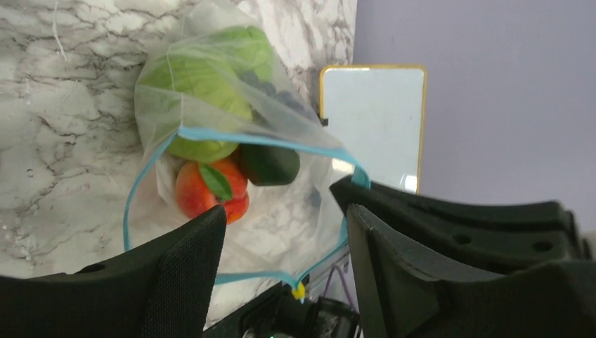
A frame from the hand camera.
what depth is the spot at pixel (105, 32) at
A rough figure will do.
24 cm

Depth of the spot at pixel (412, 113) from the viewer? A rough figure will do.
57 cm

Camera-wise, the spot at pixel (469, 287) or the spot at pixel (33, 272), which is closer?
the spot at pixel (469, 287)

